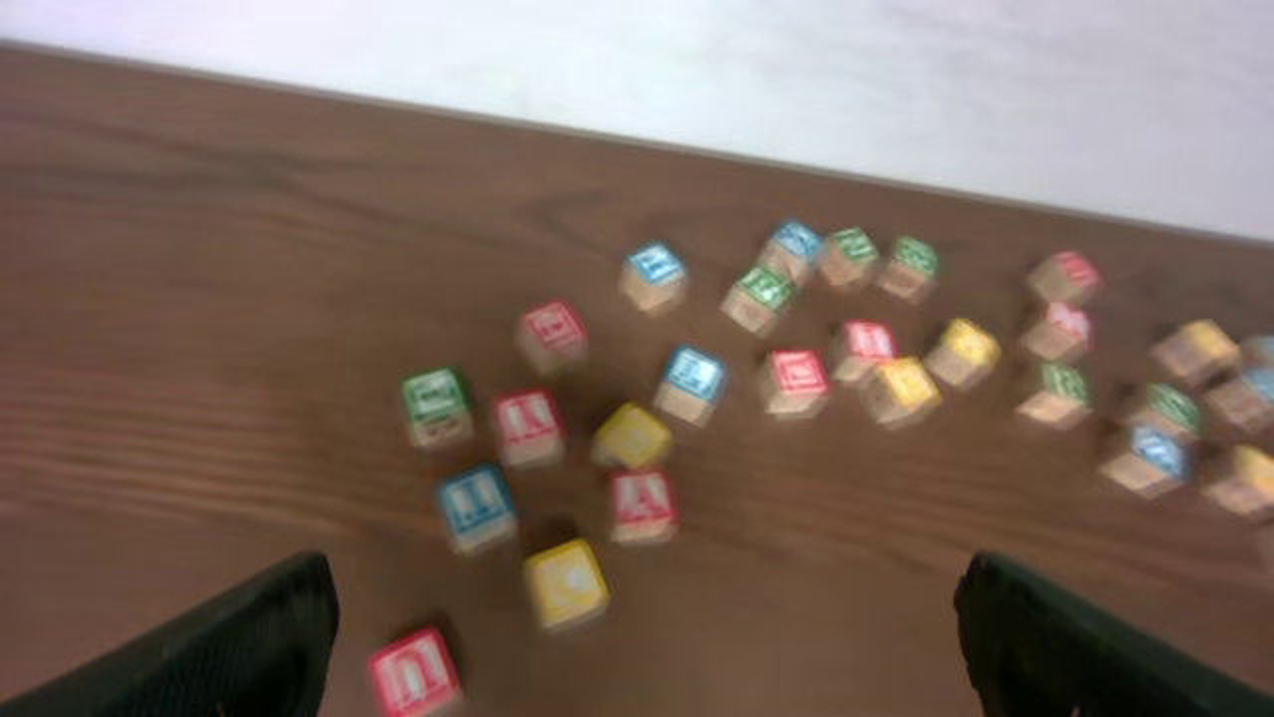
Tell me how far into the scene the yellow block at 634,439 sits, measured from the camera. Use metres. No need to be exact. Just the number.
0.36
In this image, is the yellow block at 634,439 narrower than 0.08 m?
Yes.
